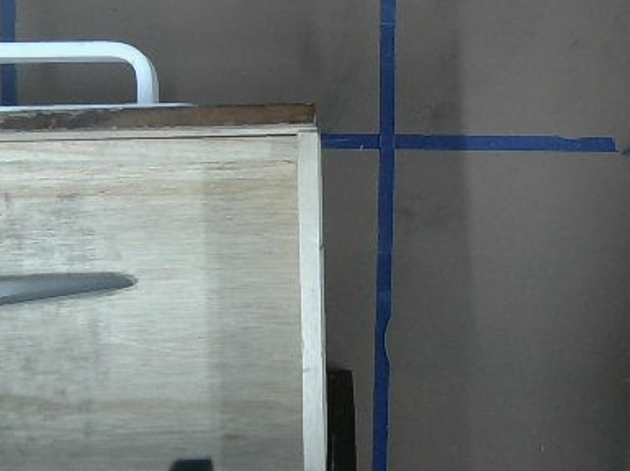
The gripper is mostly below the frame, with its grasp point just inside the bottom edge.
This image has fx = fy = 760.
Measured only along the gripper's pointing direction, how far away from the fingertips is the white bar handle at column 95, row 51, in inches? 8.1 inches
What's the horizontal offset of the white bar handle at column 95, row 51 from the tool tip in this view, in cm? left 14.8 centimeters
